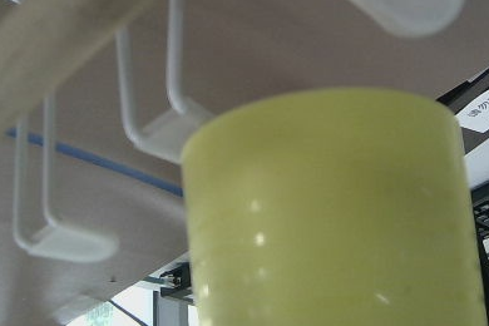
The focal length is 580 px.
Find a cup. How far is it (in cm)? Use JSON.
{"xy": [334, 241], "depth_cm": 9.9}
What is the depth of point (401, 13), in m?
0.118
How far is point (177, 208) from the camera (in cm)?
49.1
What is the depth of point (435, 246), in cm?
10.6
